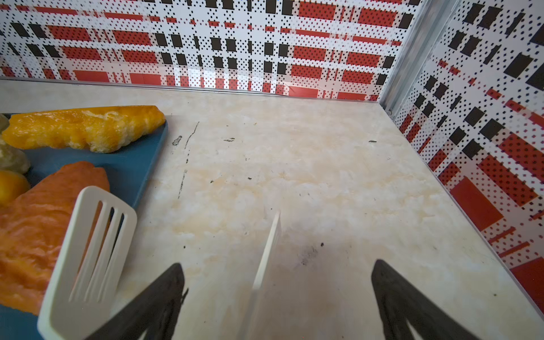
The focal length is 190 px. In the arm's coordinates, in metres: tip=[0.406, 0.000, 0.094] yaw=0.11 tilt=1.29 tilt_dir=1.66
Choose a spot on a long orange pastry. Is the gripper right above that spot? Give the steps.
Long orange pastry: at (95, 129)
Where the gripper would land: (265, 316)
Gap right in the picture ~ -0.192 m
Gap up in the picture ~ 0.145 m
Picture right, in the arm's axes = (cos(yaw), sin(yaw)) = (cos(0.11), sin(0.11)) = (0.994, 0.110)
Picture up, in the arm's axes = (-sin(yaw), cos(yaw)) = (-0.110, 0.994)
Move = gap right * picture right + gap up * picture up = -0.192 * (0.994, 0.110) + 0.145 * (-0.110, 0.994) = (-0.207, 0.123) m
Target = tip + move = (0.406, 0.000) + (-0.207, 0.123) = (0.199, 0.123) m
Length of the move = sqrt((-0.207)**2 + 0.123**2) = 0.241 m
Lined up (within 0.02 m)? 0.241 >= 0.02, so no
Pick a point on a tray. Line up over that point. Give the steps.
Tray: at (129, 164)
Where the gripper would land: (265, 316)
Gap right in the picture ~ -0.174 m
Gap up in the picture ~ 0.141 m
Picture right, in the arm's axes = (cos(yaw), sin(yaw)) = (cos(0.11), sin(0.11)) = (0.994, 0.110)
Picture up, in the arm's axes = (-sin(yaw), cos(yaw)) = (-0.110, 0.994)
Move = gap right * picture right + gap up * picture up = -0.174 * (0.994, 0.110) + 0.141 * (-0.110, 0.994) = (-0.188, 0.121) m
Target = tip + move = (0.406, 0.000) + (-0.188, 0.121) = (0.218, 0.121) m
Length of the move = sqrt((-0.188)**2 + 0.121**2) = 0.224 m
Lined up before the move (within 0.02 m)? 0.224 >= 0.02, so no
